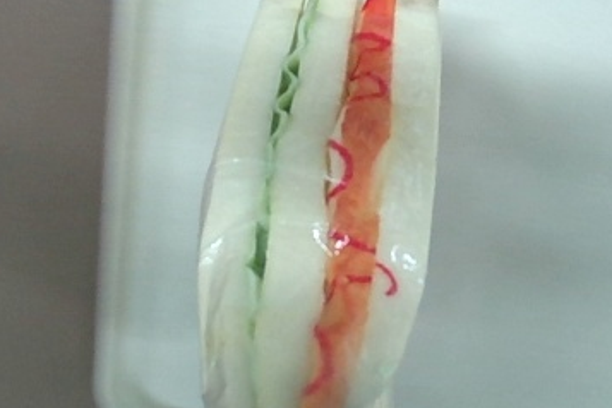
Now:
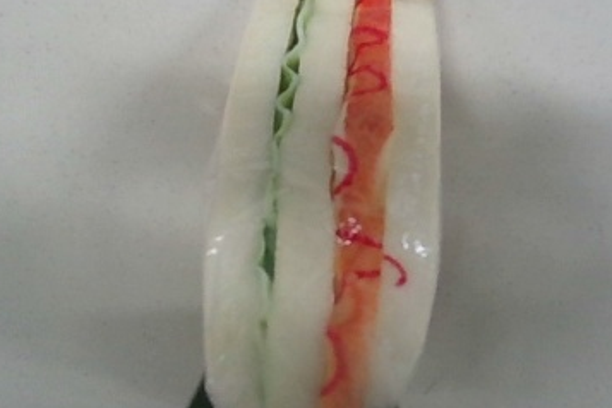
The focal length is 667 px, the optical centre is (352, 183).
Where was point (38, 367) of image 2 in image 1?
hidden
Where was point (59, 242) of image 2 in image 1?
hidden
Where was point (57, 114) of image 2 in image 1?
hidden
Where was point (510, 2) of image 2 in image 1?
out of view
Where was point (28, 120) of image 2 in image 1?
hidden
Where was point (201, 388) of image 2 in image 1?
on the gripper
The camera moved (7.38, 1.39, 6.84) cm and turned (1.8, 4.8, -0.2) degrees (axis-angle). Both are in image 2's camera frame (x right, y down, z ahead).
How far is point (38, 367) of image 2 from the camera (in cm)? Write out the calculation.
Same point in image 1: hidden, so can't triangulate
Depth by eye ~ 22.1 cm
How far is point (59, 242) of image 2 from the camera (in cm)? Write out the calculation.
Same point in image 1: hidden, so can't triangulate
Depth by eye ~ 20.7 cm
